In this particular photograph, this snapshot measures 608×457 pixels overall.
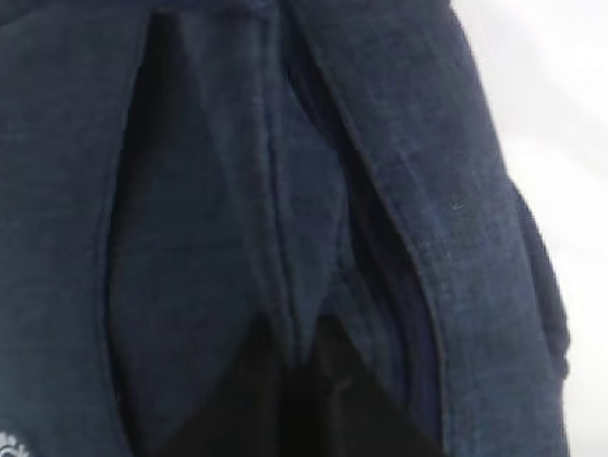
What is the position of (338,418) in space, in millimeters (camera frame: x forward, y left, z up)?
(84, -4, -24)

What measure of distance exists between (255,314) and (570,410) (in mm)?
390

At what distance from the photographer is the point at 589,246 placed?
1.583ft

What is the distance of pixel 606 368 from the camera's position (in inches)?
17.98

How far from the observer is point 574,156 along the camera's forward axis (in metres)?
0.50

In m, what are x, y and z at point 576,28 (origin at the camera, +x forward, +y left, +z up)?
(0.542, -0.228, 0.169)

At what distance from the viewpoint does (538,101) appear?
1.677ft

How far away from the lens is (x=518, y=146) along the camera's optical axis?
0.50 m

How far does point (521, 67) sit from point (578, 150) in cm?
8.0

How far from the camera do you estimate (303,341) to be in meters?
0.10

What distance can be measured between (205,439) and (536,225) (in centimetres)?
44.0

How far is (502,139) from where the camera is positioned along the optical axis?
0.49 metres

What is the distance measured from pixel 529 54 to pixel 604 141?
9.1 centimetres

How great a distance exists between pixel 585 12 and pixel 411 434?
56.0 cm

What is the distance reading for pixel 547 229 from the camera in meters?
0.48

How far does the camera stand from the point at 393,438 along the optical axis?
0.08m

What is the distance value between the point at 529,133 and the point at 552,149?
21 mm

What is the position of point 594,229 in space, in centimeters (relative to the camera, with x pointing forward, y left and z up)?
(48.8, -21.5, 0.0)
